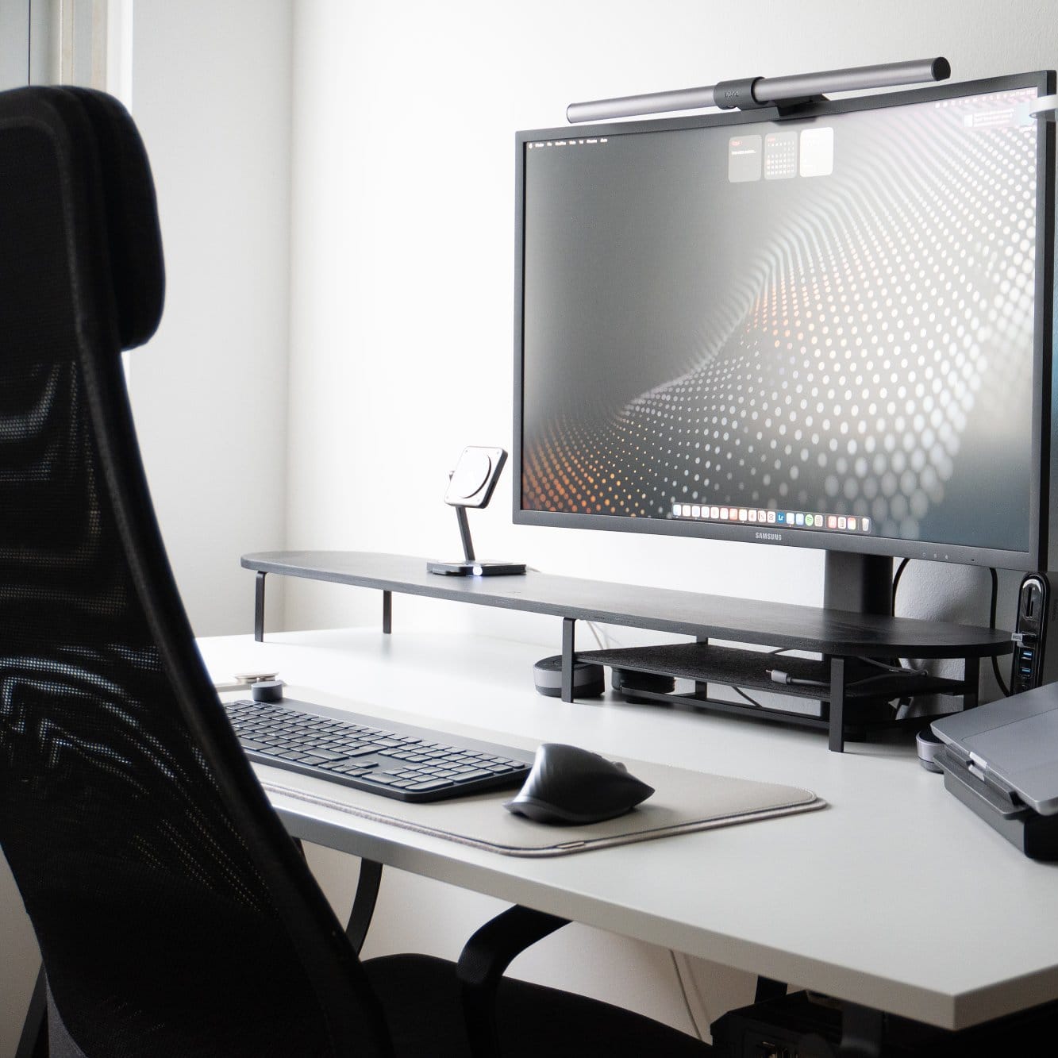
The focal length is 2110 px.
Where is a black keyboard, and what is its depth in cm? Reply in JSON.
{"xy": [371, 753], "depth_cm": 163.9}
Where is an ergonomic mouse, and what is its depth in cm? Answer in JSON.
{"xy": [576, 786], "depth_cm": 148.1}
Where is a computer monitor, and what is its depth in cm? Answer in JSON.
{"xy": [794, 325], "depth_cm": 202.1}
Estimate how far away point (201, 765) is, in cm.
124.1
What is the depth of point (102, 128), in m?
1.235
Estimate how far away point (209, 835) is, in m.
1.267
